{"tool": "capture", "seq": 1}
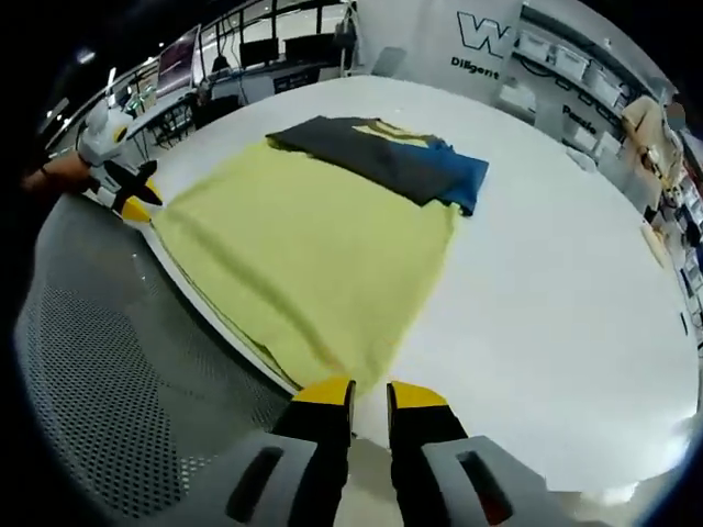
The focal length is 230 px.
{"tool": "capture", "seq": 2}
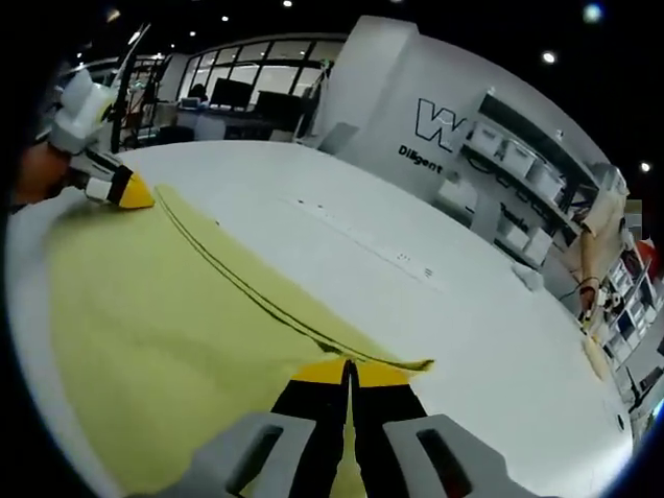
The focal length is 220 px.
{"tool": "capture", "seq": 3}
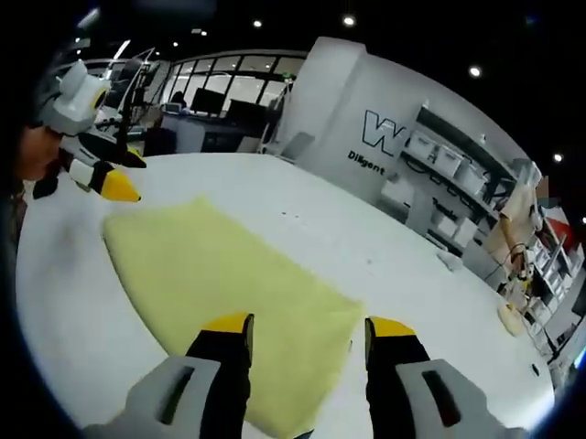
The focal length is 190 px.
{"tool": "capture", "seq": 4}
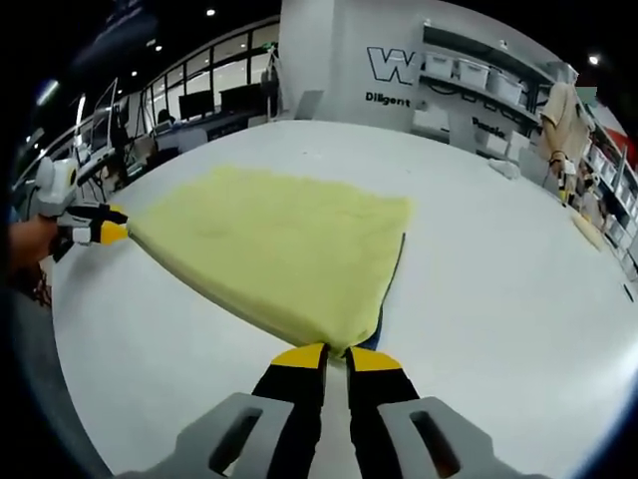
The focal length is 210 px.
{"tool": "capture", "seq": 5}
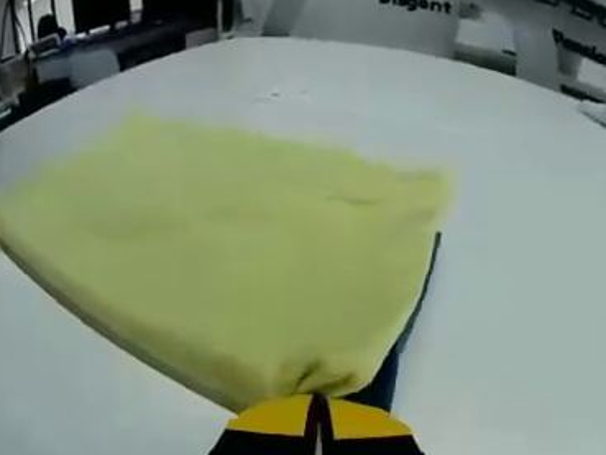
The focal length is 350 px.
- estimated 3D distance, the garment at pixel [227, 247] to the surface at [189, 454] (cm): 10.7
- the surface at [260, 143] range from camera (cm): 29.7
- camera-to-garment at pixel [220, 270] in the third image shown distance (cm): 23.0
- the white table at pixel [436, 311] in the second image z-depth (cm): 22.9
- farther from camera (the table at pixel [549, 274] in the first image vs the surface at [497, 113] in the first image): surface at [497, 113] in the first image
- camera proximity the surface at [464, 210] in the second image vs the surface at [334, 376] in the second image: surface at [334, 376] in the second image
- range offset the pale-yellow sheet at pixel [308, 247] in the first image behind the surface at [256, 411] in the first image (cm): 7.7
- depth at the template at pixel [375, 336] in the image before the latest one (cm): 13.4
